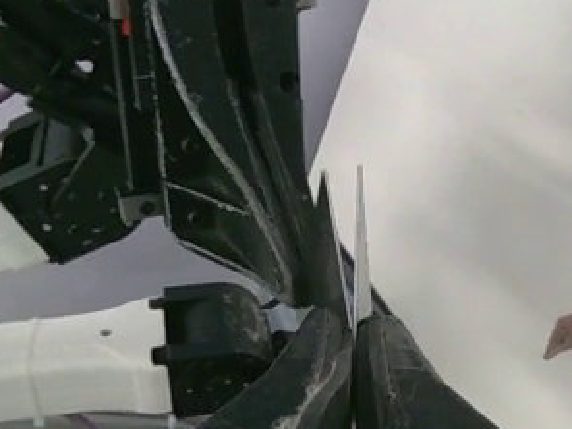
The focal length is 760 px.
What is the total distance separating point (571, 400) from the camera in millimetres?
358

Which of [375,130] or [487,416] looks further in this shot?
[375,130]

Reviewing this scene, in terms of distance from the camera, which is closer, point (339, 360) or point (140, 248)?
point (339, 360)

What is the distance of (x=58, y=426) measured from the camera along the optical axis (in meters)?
0.702

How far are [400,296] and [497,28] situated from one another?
0.195 meters

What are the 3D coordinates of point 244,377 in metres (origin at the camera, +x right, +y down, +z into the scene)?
(-0.026, 0.106, 0.496)

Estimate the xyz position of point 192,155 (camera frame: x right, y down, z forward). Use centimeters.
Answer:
(-3.4, -2.2, 29.1)

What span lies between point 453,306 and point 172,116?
255 mm

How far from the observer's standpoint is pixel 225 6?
28.2 cm

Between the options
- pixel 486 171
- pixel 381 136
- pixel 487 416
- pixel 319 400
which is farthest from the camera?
pixel 381 136

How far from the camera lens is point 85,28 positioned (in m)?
0.342

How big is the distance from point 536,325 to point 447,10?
264mm

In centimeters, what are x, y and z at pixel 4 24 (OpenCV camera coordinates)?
(-11.8, -8.1, 33.6)

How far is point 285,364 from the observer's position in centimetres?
10.7

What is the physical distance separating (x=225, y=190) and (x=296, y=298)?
2.25 inches

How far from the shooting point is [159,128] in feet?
0.942

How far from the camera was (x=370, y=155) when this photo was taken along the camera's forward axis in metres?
0.633

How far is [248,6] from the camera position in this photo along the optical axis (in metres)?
0.278

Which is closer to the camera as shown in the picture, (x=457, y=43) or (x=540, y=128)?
(x=540, y=128)

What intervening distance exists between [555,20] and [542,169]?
0.090 meters

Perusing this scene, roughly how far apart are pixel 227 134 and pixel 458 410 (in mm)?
191

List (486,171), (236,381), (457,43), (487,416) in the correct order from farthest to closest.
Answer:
(457,43), (236,381), (486,171), (487,416)

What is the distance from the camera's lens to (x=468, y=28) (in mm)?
519
